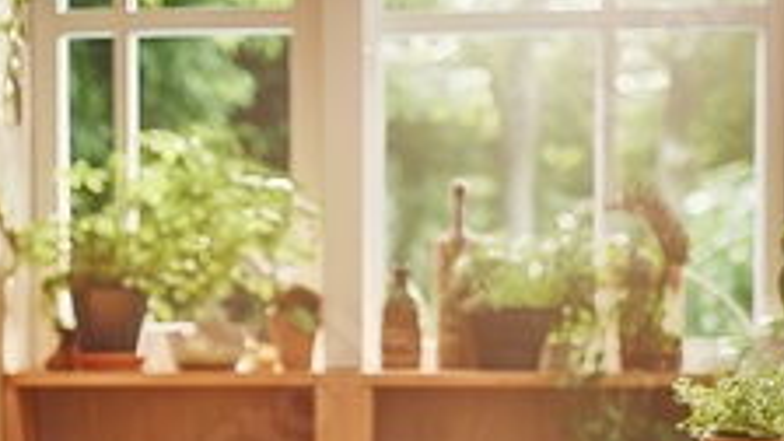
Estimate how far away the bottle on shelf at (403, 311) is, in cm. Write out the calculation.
Opposite edges: (401, 264), (401, 369)
Physical span ≈ 24.5 cm
Apparent span = 369 − 264 = 105 px
Focal length ≈ 1430 px
Distance = focal length × physical span / apparent span = 1430 × 24.5 / 105 = 333.7 cm
